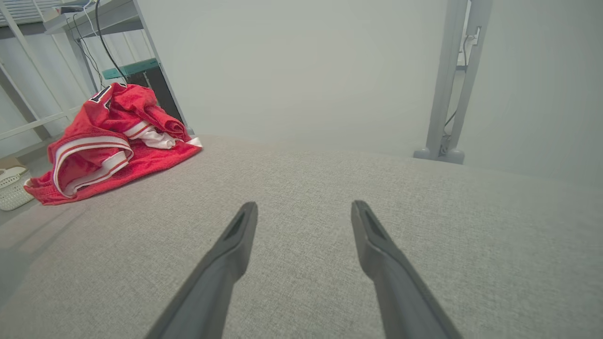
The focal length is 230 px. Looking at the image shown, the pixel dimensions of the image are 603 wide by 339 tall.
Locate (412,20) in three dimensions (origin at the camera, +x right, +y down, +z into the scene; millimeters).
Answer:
(233, -350, 468)

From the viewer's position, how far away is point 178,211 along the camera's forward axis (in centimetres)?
27.9

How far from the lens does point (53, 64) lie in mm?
1676

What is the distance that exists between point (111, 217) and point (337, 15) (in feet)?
1.958

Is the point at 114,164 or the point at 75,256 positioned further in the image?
the point at 114,164

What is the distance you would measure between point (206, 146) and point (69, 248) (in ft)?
0.893

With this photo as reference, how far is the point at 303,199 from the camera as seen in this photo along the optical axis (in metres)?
0.264

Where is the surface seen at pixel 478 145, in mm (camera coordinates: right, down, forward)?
(420, -102, 535)

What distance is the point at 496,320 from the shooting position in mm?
139

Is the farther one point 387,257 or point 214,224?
point 214,224

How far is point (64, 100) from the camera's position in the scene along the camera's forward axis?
179.2cm

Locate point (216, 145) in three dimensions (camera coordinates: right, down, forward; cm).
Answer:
(-17.5, -8.9, 47.6)

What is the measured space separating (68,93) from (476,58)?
2.683m

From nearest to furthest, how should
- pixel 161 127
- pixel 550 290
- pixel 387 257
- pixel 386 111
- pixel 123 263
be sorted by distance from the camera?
pixel 387 257
pixel 550 290
pixel 123 263
pixel 161 127
pixel 386 111

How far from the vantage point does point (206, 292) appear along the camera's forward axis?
6.3 cm

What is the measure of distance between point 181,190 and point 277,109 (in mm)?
506

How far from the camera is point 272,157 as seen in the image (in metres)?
0.379

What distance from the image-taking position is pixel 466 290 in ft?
0.517

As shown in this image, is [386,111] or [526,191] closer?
[526,191]

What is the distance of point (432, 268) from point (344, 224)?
8.0 cm

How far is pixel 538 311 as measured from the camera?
0.139 meters

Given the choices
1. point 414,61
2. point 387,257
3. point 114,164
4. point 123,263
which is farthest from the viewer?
point 414,61

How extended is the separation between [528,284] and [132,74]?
1.689m
